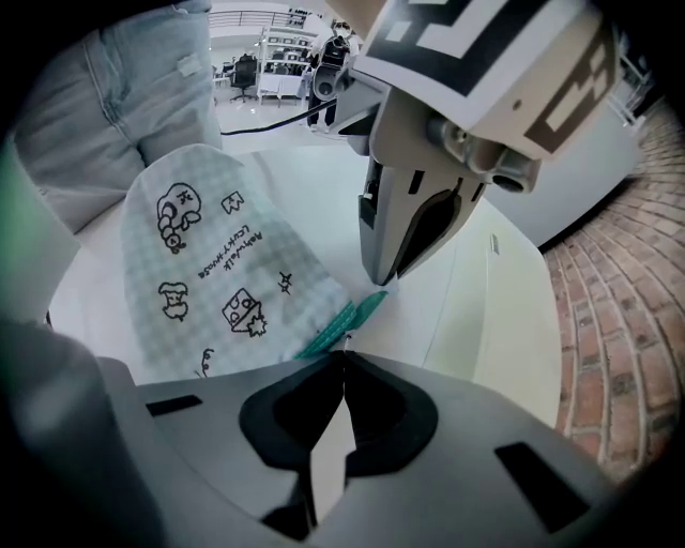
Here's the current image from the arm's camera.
The depth of pixel x=230, y=303 is 3.3 inches.
Of pixel x=488, y=204 and pixel x=303, y=330, the more distant from the viewpoint is pixel x=488, y=204.
From where the picture was taken, pixel x=250, y=209 is about 3.7 inches away.
The difference in camera distance, pixel x=275, y=193 minus pixel x=319, y=297, is 2.3 inches.
The depth of the pouch at x=213, y=257 is 3.3 inches.
The actual distance between the pouch at x=213, y=257 and pixel x=230, y=303 is close to 1.3 inches.
